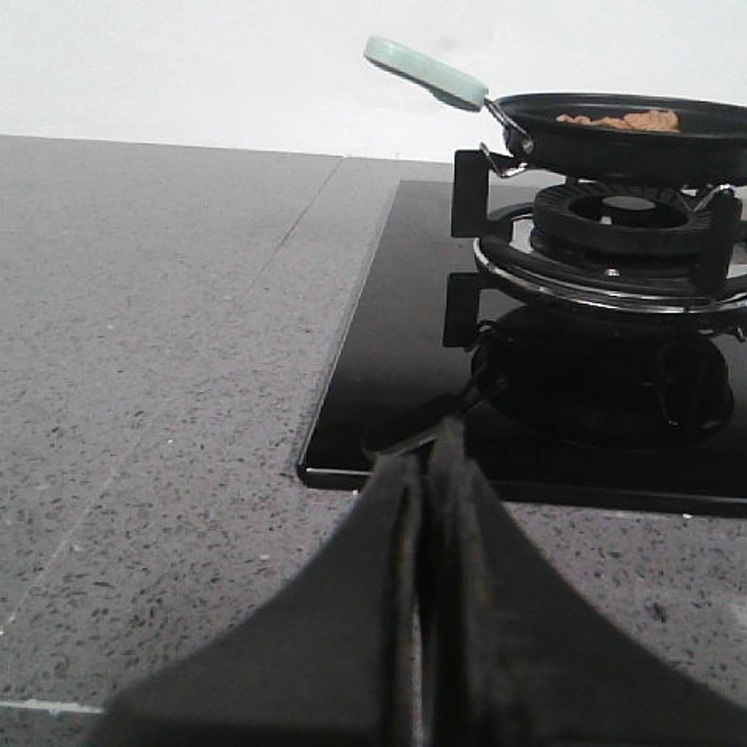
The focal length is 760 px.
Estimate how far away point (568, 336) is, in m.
0.357
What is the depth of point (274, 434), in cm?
27.6
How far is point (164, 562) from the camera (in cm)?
21.5
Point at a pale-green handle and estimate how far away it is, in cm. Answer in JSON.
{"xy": [424, 69], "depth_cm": 36.1}
